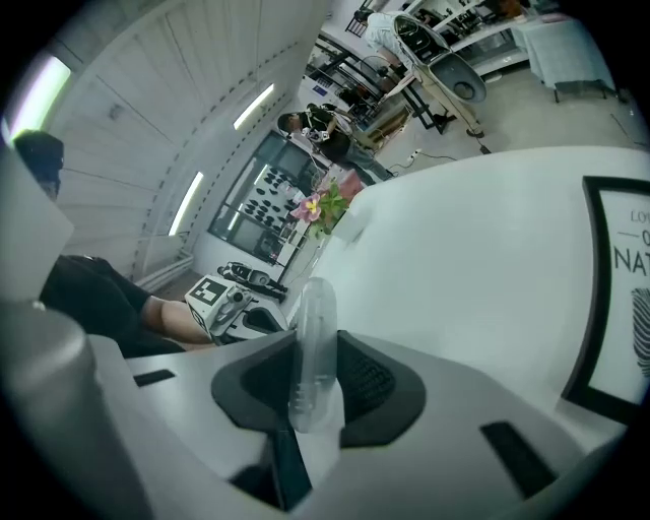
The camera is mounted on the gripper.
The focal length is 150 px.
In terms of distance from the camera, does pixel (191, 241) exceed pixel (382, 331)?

Yep.

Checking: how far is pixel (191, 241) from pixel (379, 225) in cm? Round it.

491 cm.

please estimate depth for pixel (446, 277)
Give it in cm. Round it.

16 cm.

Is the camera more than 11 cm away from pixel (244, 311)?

Yep.

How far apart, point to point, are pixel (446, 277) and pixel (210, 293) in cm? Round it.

36 cm.

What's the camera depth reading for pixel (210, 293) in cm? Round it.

23 cm.

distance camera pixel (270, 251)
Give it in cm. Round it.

431 cm.

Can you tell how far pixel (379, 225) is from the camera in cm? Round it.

34 cm.

